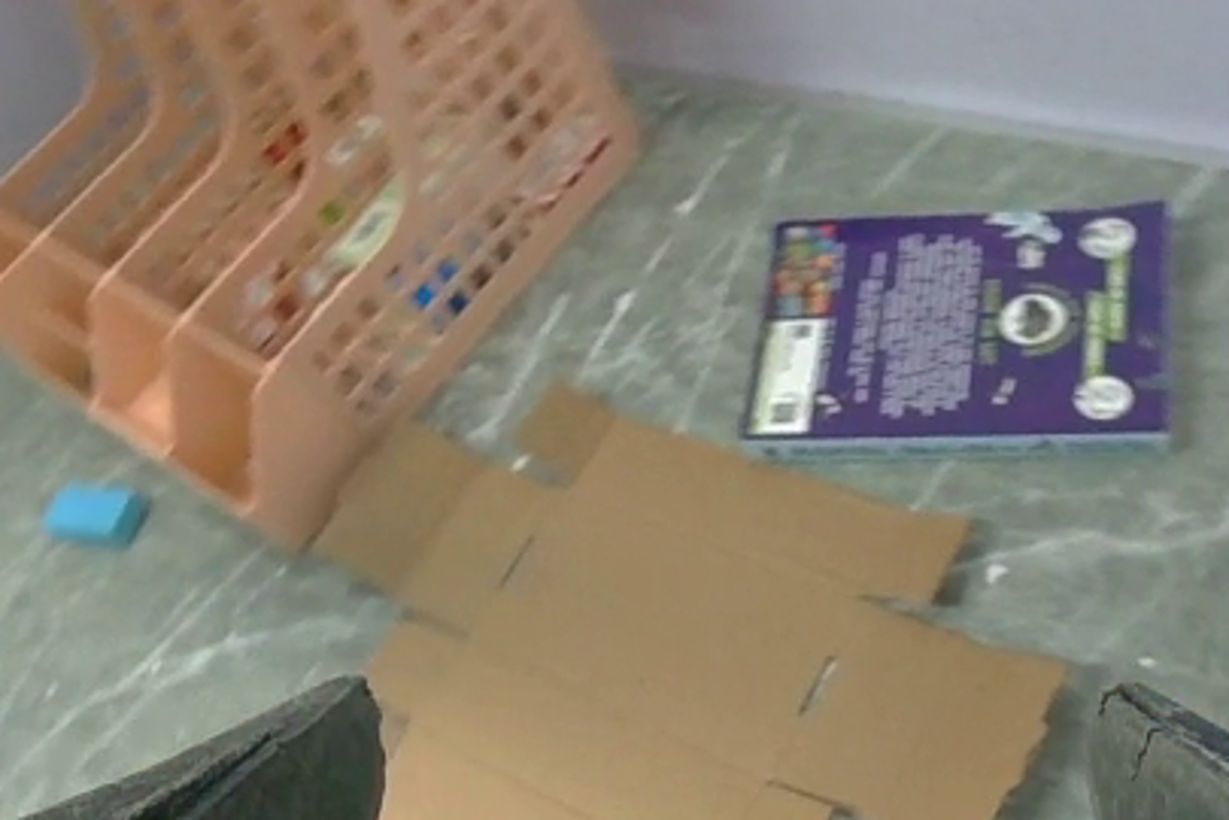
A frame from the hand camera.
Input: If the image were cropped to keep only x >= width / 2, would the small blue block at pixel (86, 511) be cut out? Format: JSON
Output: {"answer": "yes"}
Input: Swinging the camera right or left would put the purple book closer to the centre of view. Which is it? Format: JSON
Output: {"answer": "right"}
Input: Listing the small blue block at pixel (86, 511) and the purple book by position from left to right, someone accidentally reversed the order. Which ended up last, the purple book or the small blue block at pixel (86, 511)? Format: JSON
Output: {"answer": "the small blue block"}
